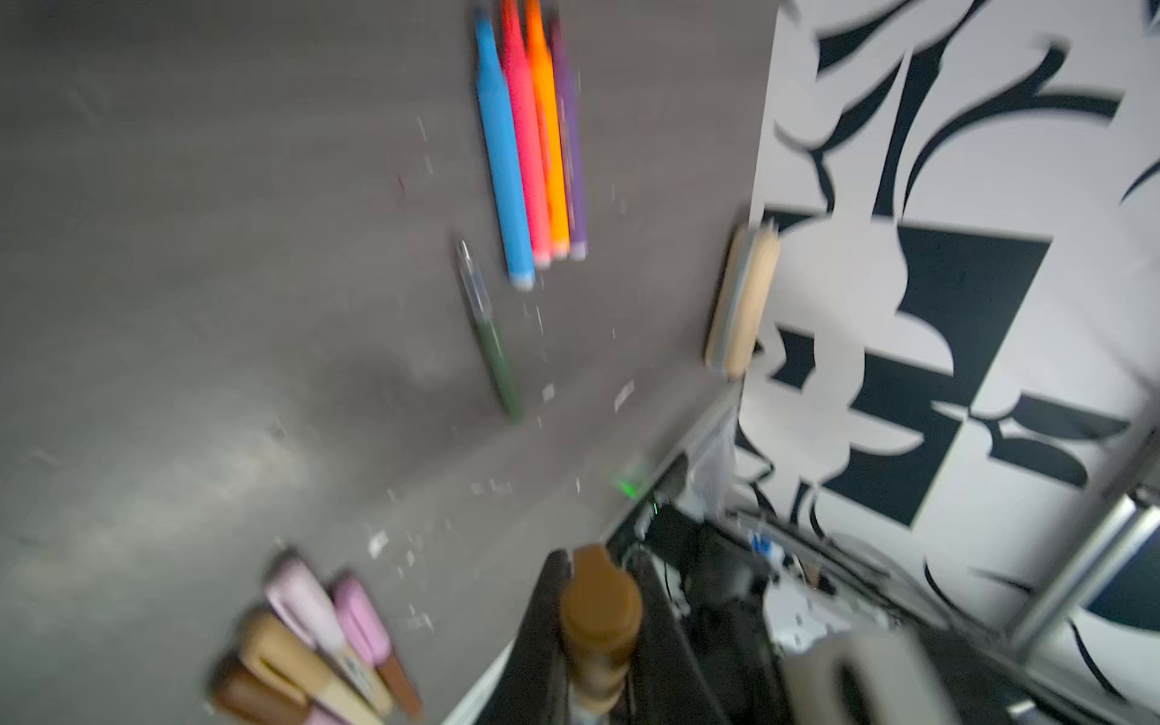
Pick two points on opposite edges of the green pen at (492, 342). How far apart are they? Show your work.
Real size ≈ 12.2 cm
Edges: (459, 239), (517, 421)
Size in pixels = √((517 - 459)² + (421 - 239)²) = 191 px
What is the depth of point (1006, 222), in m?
0.43
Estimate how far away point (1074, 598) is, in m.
0.51
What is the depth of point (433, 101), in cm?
18.5
